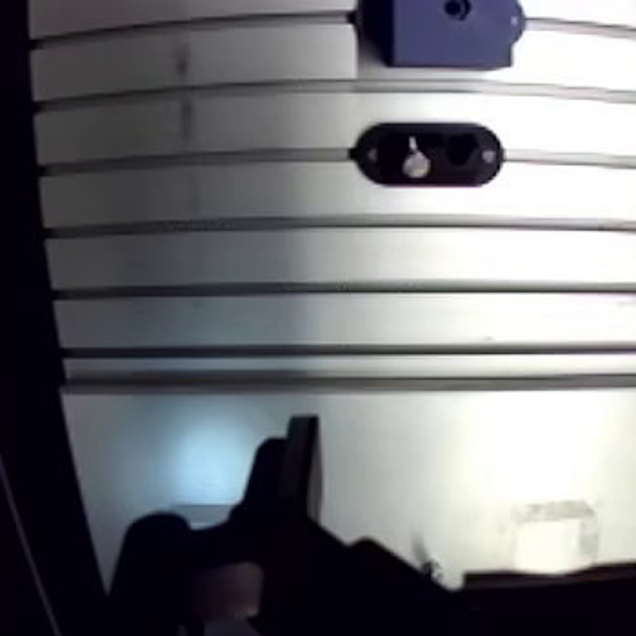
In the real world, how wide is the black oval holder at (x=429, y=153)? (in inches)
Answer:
1.8 in
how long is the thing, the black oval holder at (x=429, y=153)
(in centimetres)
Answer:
10.9 cm
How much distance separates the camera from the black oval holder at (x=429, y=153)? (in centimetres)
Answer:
47.3 cm
